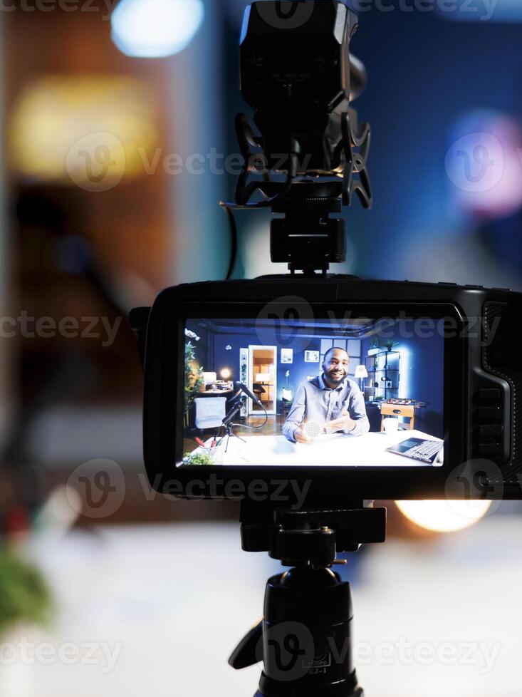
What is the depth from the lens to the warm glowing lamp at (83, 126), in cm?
359.1
